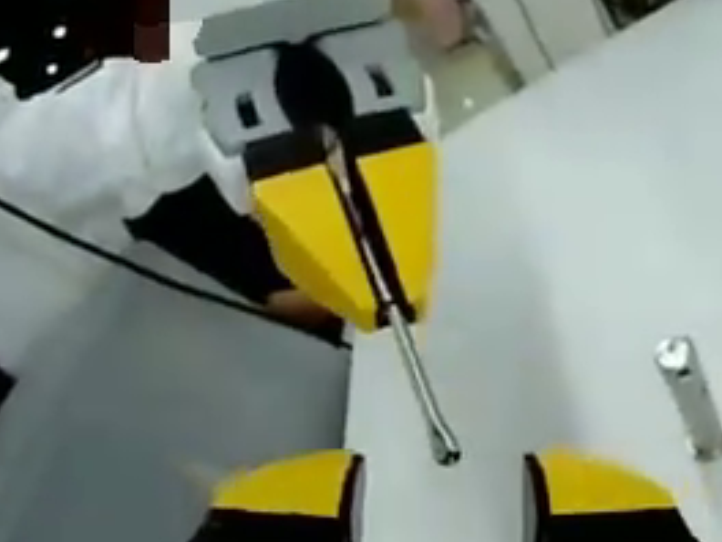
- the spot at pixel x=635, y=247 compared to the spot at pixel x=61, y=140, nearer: spot at pixel x=635, y=247
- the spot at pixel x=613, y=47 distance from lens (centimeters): 50.1
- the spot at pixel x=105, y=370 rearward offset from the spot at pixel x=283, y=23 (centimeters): 10.9
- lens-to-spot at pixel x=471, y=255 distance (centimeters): 39.6
